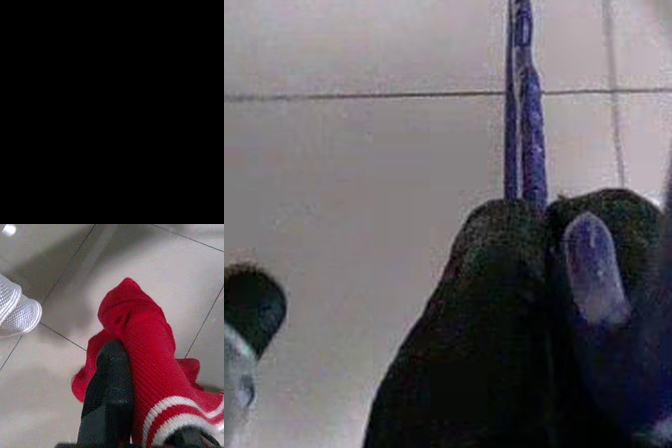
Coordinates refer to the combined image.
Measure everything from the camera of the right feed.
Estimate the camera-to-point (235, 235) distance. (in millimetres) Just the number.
609
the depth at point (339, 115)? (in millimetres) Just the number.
623
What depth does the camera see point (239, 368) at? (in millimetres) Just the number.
314
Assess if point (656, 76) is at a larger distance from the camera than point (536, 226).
yes
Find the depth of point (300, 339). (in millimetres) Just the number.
622
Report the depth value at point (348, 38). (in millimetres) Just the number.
625
